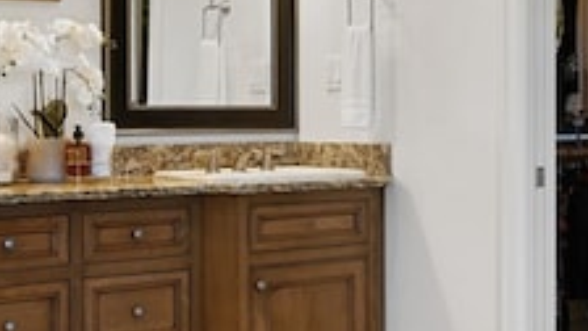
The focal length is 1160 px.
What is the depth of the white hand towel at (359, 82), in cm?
377.1
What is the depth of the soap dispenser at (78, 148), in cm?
359.2
